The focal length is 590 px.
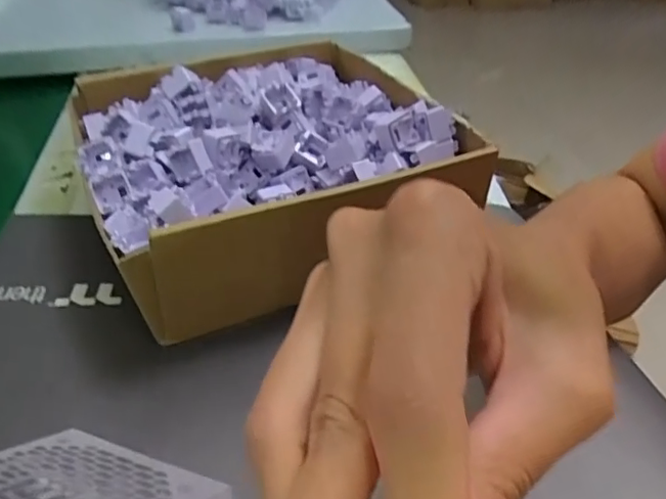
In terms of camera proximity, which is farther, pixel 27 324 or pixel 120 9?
pixel 120 9

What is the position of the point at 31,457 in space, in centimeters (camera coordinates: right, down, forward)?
(-12.3, 8.5, 24.2)

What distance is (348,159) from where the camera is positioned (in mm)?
345

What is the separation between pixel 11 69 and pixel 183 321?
1.298 feet

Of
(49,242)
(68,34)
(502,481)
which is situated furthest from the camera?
(68,34)

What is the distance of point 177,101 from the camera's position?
1.201 ft

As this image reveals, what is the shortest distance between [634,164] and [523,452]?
0.978 ft

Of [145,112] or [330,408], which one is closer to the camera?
[330,408]

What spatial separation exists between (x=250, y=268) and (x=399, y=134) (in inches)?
4.79

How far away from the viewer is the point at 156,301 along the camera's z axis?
27.9cm

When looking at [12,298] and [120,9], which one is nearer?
[12,298]

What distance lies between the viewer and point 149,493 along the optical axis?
0.232m

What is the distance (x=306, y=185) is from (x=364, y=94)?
7.8cm

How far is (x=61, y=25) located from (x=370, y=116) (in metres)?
0.630

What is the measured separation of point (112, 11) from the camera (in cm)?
72.6

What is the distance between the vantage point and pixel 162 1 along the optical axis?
0.655 meters

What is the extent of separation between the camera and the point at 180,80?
37.6 cm

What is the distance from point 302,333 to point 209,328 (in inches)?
6.36

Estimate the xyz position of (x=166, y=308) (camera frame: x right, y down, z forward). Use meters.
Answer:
(-0.080, 0.028, 0.283)

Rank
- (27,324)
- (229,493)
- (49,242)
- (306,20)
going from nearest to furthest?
(229,493) → (27,324) → (49,242) → (306,20)

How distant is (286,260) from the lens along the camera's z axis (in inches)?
11.61

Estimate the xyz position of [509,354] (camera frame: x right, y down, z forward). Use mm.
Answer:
(42, 25, 139)

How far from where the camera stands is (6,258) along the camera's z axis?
1.305 ft
